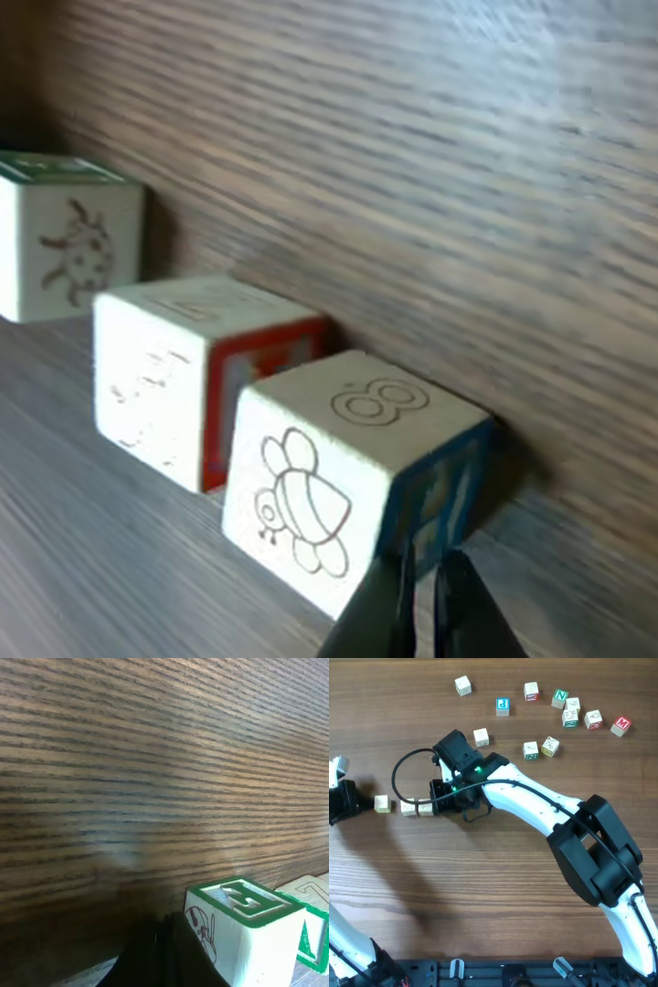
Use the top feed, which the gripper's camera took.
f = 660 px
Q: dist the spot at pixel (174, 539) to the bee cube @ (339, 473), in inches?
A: 4.1 in.
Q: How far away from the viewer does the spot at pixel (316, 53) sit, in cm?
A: 12.0 cm.
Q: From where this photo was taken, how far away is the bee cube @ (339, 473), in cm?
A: 9.1 cm.
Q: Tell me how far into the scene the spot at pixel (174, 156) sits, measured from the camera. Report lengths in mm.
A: 150 mm.
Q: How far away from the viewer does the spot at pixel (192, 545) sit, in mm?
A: 175 mm.
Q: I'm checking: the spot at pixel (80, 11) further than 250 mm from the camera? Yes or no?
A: No.
